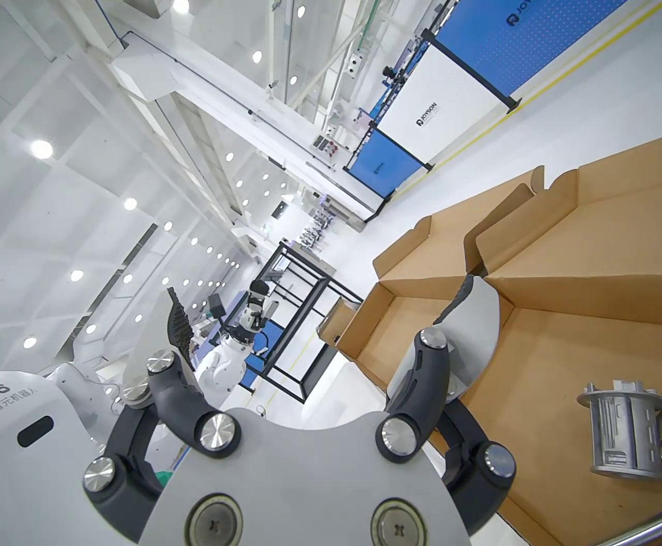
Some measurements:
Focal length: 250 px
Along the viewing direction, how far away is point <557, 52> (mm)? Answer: Approx. 1869 millimeters
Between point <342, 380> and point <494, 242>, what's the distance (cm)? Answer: Approx. 34.9 centimeters
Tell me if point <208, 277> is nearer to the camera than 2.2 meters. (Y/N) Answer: N
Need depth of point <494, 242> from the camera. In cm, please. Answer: Approx. 35.0 centimeters
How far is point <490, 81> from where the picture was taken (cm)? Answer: Approx. 243.8 centimeters
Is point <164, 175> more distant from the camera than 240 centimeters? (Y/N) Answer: Y
